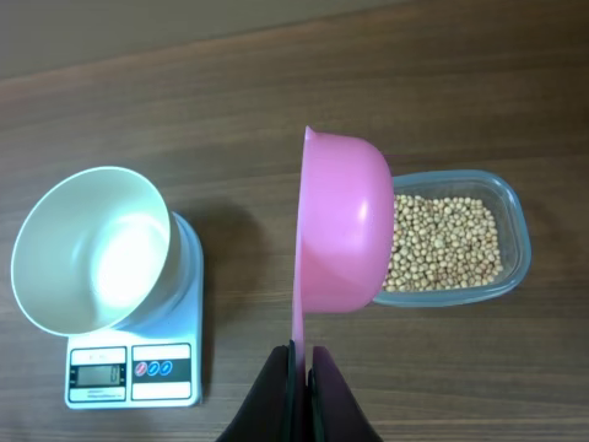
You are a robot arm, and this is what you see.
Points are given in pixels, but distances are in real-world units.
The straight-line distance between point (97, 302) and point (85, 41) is 39 cm.
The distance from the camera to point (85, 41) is 57 cm.
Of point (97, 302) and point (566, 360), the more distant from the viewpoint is point (97, 302).
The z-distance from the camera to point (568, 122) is 44 cm.
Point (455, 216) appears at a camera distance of 39 cm.
